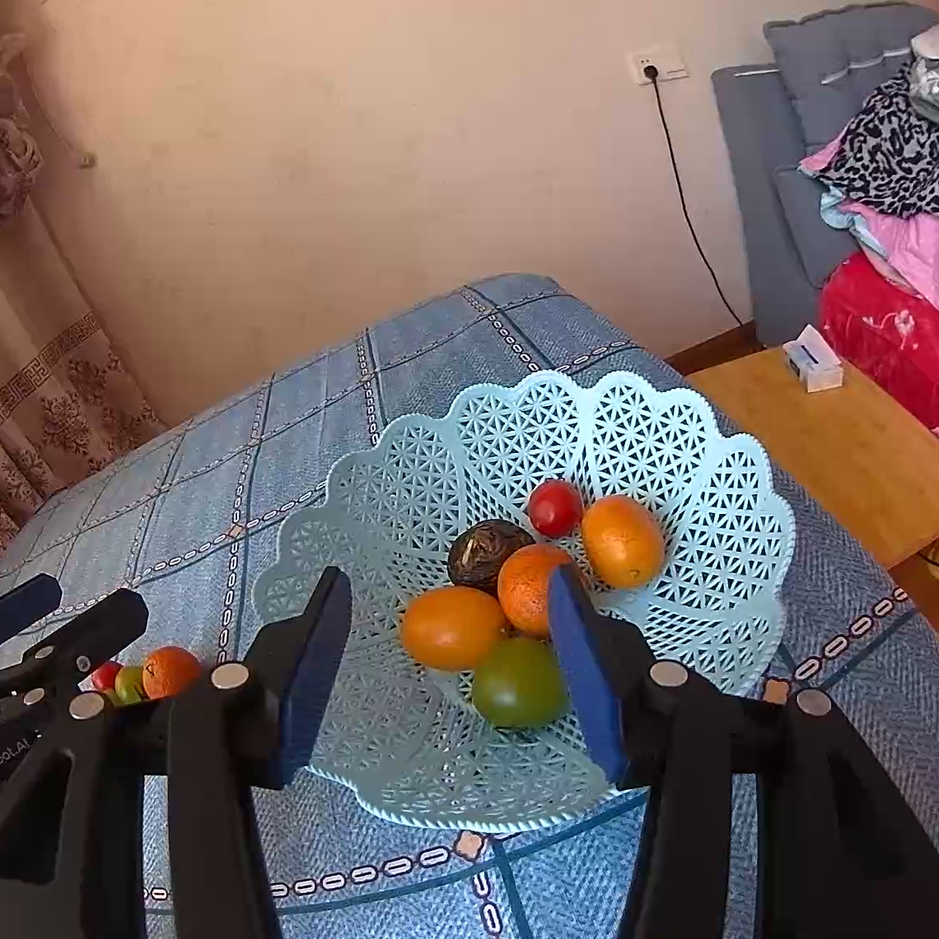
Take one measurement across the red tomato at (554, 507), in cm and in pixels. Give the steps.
Actual span ≈ 2.6 cm
Edge pixels: (535, 527), (574, 488)
Span in the image = √((574 - 535)² + (527 - 488)²) = 55 px
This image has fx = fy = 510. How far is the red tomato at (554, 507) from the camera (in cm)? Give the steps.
Distance from the camera = focal length × actual span / span in the image = 510 × 2.6 / 55 = 24.1 cm
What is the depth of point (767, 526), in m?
0.154
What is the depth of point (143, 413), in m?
1.123
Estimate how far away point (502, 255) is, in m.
1.184
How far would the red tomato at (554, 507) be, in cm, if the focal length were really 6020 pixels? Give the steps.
Distance from the camera = focal length × actual span / span in the image = 6020 × 2.6 / 55 = 284.6 cm
